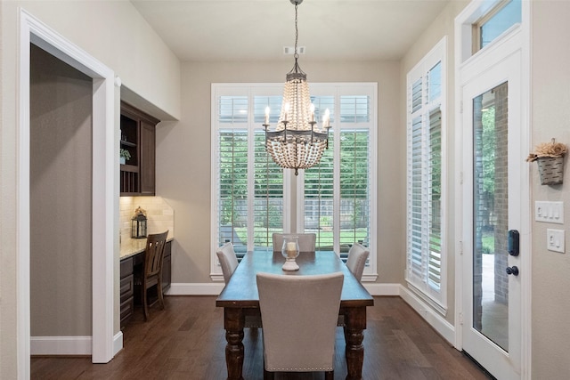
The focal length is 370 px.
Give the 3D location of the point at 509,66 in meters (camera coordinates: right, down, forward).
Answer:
(1.51, -0.83, 2.50)

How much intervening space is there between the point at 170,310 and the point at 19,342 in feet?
7.96

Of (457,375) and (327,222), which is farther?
(327,222)

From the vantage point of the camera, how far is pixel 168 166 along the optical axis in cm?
505

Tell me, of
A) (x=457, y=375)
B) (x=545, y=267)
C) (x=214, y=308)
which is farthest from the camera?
(x=214, y=308)

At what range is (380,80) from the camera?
503cm

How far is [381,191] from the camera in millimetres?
5023

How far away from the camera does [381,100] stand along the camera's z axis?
5.03 m

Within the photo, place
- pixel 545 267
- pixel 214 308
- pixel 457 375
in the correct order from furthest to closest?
pixel 214 308 → pixel 457 375 → pixel 545 267

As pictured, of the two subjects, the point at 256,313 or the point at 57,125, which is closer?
the point at 256,313

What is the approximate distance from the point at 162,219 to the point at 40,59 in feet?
8.14

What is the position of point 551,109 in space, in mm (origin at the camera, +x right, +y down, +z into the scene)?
(1497, -455, 2092)

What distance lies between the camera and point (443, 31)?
12.0 ft

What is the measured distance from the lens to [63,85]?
309 cm

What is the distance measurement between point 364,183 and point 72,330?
144 inches

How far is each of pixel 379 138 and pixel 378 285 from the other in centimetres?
198

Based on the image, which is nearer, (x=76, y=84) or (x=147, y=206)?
(x=76, y=84)

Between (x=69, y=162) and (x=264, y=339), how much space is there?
2180 millimetres

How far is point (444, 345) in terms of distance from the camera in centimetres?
338

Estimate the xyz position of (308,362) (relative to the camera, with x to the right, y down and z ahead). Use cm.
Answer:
(14, 102, 221)

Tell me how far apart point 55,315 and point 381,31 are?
4.21 m

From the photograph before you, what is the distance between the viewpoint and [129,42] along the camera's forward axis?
11.4 feet

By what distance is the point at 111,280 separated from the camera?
3098 millimetres
